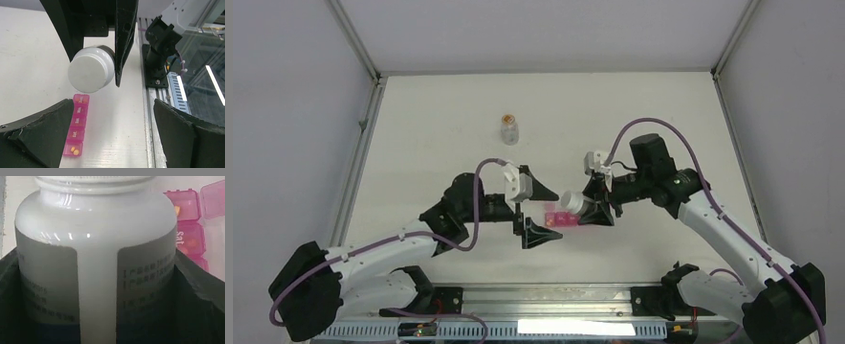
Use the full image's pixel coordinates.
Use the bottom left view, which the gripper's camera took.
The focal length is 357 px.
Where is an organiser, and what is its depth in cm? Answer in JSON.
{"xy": [186, 221], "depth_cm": 29.1}
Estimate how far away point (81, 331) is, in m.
0.099
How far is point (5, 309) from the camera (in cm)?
9.9
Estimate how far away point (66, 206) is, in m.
0.094
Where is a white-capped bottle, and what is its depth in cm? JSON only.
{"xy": [97, 288], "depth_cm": 9.4}
